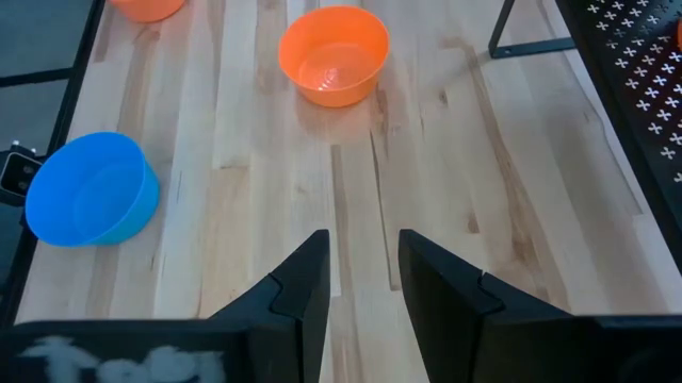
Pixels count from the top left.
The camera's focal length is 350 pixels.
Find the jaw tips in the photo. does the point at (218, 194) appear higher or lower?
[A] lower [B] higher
B
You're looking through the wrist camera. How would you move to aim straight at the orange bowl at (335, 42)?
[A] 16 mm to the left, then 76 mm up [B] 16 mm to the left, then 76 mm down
A
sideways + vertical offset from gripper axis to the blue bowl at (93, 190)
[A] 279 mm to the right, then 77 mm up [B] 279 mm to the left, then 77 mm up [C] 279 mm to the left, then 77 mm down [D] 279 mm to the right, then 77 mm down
C
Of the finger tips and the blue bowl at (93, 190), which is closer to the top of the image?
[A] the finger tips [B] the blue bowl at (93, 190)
B
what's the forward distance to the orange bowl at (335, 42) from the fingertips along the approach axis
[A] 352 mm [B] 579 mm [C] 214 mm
A
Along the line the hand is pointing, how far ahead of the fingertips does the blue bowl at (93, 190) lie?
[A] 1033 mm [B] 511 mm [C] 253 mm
C
